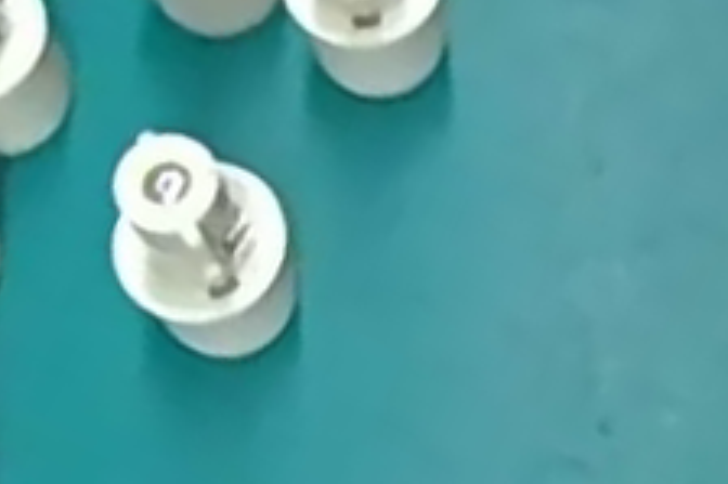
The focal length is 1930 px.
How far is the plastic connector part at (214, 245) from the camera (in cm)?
27.2
